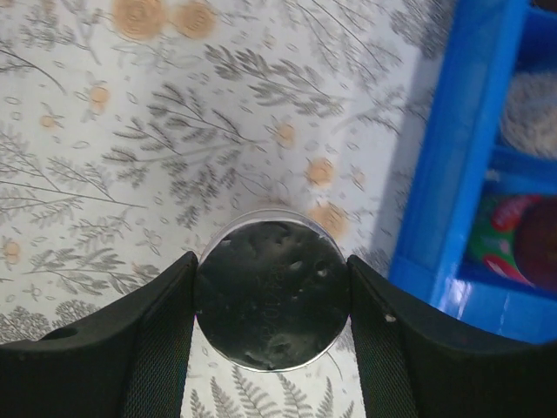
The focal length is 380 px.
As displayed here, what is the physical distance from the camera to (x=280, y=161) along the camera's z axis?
278 millimetres

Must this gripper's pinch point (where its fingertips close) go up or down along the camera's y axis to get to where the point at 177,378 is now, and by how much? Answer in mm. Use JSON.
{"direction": "down", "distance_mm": 29}

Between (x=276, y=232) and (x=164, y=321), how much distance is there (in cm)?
5.0

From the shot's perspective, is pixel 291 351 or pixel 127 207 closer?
pixel 291 351

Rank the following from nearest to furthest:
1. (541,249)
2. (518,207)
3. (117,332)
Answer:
1. (117,332)
2. (541,249)
3. (518,207)

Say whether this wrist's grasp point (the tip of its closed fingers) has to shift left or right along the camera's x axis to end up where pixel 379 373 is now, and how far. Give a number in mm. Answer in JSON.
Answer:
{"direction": "right", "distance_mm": 27}

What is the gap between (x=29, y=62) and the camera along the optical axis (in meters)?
0.269

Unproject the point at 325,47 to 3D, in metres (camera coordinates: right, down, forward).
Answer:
(0.035, -0.119, 0.275)

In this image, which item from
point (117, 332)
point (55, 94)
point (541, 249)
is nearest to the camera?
point (117, 332)

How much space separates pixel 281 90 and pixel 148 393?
233 millimetres

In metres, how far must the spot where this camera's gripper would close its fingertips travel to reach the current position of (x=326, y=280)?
0.026

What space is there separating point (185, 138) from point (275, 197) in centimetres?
7.8

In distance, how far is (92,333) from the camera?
0.072 metres

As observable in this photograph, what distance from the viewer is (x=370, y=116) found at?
0.278 meters

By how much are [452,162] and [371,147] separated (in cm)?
7.2

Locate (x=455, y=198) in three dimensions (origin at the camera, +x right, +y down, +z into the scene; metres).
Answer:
(0.095, -0.006, 0.200)

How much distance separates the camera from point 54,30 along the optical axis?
0.881 feet

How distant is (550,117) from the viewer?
20.4 centimetres

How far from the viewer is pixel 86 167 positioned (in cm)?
27.3

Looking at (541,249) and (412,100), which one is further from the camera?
(412,100)

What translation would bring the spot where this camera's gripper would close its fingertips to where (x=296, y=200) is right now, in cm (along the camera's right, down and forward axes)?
(1.5, -2.6, 13.0)

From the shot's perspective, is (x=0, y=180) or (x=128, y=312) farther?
(x=0, y=180)

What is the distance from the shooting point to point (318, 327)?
132mm

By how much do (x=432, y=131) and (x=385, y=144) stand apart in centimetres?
3.4

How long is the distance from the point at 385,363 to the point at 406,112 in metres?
0.230

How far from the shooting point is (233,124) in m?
0.275

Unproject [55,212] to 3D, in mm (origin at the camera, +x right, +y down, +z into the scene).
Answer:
(-164, 2, 274)
